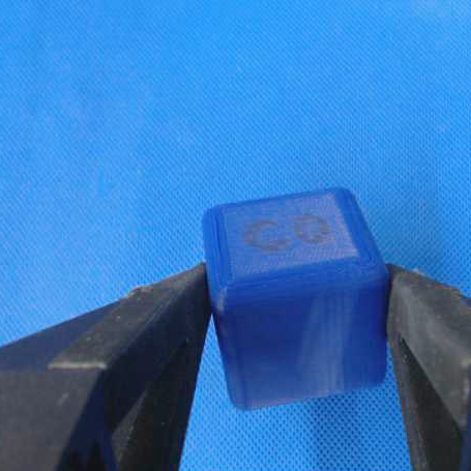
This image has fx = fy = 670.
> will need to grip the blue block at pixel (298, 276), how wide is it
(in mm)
Approx. 36mm
